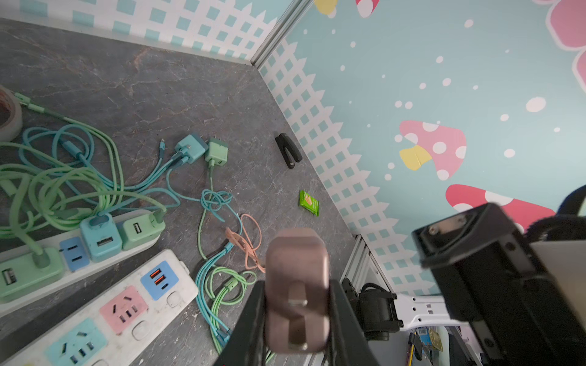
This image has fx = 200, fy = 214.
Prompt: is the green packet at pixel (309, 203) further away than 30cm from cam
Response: yes

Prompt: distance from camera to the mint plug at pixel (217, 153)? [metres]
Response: About 0.432m.

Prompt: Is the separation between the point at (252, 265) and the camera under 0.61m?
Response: yes

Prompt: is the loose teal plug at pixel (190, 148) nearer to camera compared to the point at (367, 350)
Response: no

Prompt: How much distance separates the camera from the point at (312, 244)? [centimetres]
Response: Roughly 7.8cm from the viewpoint.

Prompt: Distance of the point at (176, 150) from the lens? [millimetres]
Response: Approximately 391mm.

